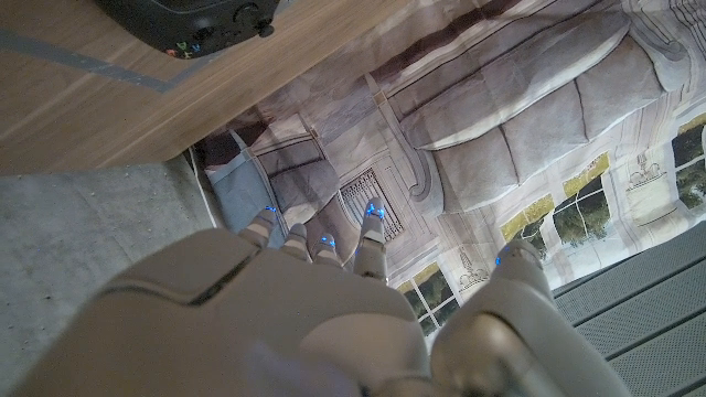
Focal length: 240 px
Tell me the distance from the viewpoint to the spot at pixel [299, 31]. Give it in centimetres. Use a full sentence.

The range from the camera to the spot at pixel [299, 31] is 39.9 cm.

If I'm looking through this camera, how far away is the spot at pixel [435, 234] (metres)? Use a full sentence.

The camera sees the spot at pixel [435, 234] at a depth of 0.678 m.

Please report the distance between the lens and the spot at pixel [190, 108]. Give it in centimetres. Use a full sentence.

The range from the camera to the spot at pixel [190, 108] is 42.6 cm.

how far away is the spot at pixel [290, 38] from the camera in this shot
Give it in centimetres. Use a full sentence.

The estimated depth of the spot at pixel [290, 38] from the camera is 40.2 cm.

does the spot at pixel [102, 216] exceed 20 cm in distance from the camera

yes

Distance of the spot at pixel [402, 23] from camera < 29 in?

yes

